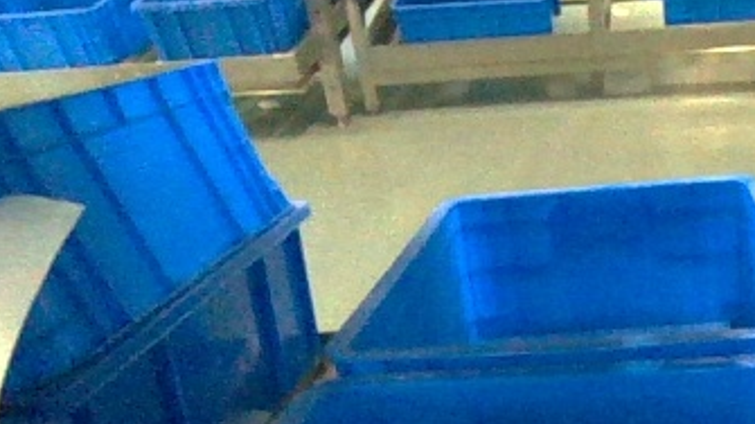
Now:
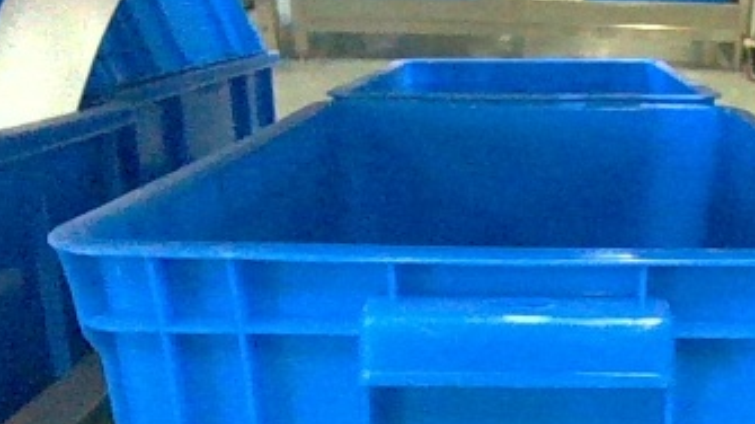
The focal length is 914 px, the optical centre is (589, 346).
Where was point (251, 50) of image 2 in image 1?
[271, 217]
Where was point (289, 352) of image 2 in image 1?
out of view
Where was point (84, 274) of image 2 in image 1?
out of view
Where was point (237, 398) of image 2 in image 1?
out of view
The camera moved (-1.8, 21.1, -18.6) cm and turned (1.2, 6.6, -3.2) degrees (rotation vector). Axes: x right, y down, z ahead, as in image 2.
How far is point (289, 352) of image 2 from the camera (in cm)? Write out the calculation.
Match in image 1: out of view, so can't triangulate
Estimated depth ≈ 31.0 cm
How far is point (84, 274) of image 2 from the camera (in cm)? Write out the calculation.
Match in image 1: out of view, so can't triangulate
Estimated depth ≈ 29.9 cm
